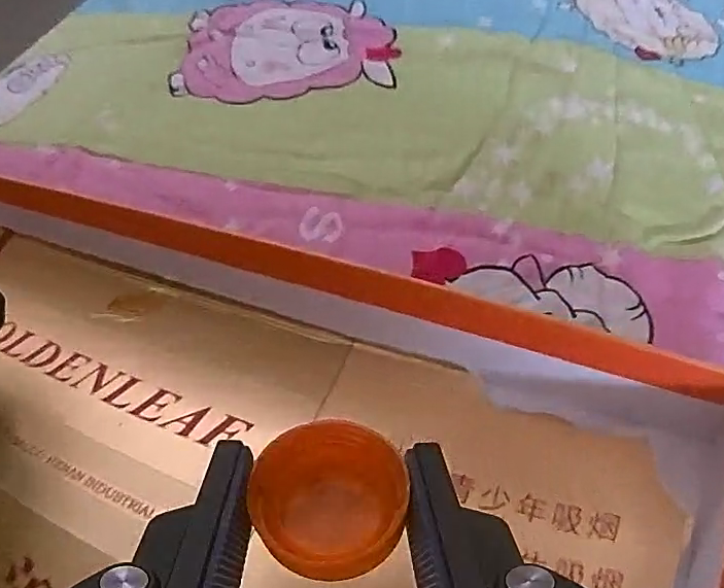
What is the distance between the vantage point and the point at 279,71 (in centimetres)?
28.6

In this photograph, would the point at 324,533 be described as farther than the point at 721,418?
No

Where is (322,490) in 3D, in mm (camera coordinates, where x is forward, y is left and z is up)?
(111, 7, -35)

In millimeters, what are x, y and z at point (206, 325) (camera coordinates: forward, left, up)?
(191, 48, -10)

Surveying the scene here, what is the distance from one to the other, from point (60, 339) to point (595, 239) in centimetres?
18.3

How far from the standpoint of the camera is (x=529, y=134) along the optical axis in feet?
0.799

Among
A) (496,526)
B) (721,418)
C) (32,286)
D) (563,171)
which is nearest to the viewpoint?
(496,526)

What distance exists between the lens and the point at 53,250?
21.7 centimetres

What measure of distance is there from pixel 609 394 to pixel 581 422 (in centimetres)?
1.1

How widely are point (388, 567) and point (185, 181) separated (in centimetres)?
16.6

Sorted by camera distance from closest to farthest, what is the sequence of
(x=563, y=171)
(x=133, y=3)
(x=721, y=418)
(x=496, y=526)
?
(x=496, y=526)
(x=721, y=418)
(x=563, y=171)
(x=133, y=3)

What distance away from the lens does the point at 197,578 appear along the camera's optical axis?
2.93 inches

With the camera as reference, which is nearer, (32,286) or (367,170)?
(32,286)

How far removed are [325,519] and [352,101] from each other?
0.200 meters

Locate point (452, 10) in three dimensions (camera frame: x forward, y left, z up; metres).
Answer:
(0.313, -0.049, 0.150)

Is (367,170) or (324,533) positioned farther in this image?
(367,170)

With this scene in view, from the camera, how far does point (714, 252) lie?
7.99 inches

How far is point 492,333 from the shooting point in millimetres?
160

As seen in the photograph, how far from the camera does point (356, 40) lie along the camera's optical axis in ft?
0.979

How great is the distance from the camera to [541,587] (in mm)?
73

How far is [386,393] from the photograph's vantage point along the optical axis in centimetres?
17.3

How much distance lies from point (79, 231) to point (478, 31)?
21.2 cm

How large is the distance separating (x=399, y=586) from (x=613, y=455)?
0.065 meters
